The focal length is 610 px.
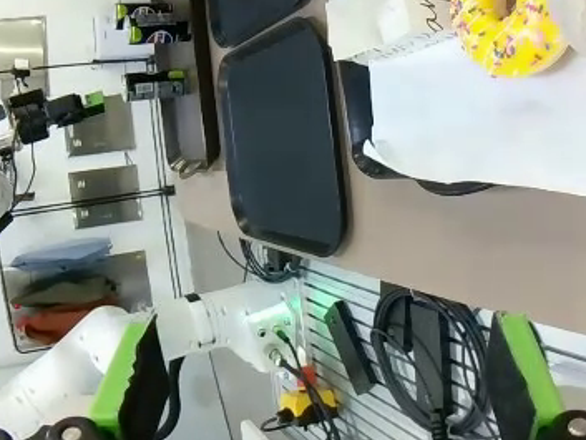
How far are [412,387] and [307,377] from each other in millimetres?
256

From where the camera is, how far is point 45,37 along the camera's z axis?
2.572m

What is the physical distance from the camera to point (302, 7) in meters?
0.603

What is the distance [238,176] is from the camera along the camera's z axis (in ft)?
2.623

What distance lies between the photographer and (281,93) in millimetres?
654

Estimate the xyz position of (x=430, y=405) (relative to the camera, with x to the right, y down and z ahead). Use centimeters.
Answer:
(16.8, 23.1, 71.2)

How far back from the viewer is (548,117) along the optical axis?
31.7 cm

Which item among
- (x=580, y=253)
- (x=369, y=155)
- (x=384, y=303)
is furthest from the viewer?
(x=384, y=303)

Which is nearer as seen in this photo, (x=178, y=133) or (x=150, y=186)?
(x=178, y=133)

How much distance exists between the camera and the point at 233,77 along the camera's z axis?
0.758 meters

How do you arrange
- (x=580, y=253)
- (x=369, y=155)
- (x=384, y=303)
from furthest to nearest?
1. (x=384, y=303)
2. (x=369, y=155)
3. (x=580, y=253)

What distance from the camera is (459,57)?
0.380 metres

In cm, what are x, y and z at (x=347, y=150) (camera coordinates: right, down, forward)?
(5.3, -6.7, 58.1)

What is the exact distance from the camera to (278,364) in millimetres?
1007

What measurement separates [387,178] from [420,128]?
4.03 inches

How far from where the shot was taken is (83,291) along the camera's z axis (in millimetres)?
3000

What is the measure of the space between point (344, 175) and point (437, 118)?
19.1 cm

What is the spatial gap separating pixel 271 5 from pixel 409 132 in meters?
0.274

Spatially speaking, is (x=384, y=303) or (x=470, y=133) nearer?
(x=470, y=133)

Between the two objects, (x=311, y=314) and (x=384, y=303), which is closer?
(x=384, y=303)

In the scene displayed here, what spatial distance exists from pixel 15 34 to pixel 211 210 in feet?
7.065

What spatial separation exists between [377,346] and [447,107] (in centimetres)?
45.2

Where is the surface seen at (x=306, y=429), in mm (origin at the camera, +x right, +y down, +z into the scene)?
(22, 363, 1009)
